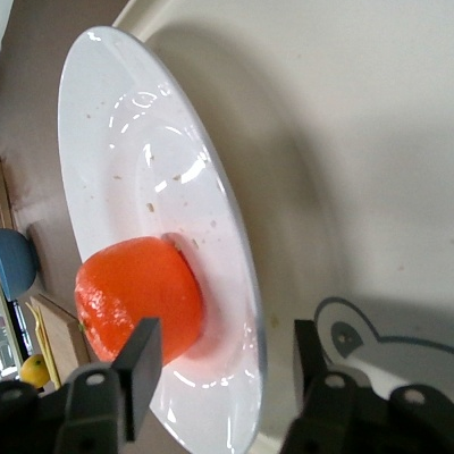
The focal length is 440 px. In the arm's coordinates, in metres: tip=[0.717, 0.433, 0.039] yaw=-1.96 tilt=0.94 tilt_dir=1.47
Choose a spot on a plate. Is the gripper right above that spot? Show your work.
Plate: pixel (142, 169)
Going straight down, the gripper lands at: (302, 304)
Offset right in the image ≈ -0.125 m
Offset up in the image ≈ 0.032 m
Image right, in the arm's axes = (cos(yaw), sin(yaw)) = (cos(-1.96), sin(-1.96)) = (-0.379, -0.925)
Image up, in the arm's axes = (-sin(yaw), cos(yaw)) = (0.925, -0.379)
Move = offset right * image right + offset up * image up = -0.125 * (-0.379, -0.925) + 0.032 * (0.925, -0.379) = (0.077, 0.103) m
New position = tip + move = (0.717, 0.433) + (0.077, 0.103) = (0.794, 0.536) m
Distance to move = sqrt(0.077^2 + 0.103^2) = 0.129 m
Lined up (within 0.02 m)? 0.129 >= 0.02, so no
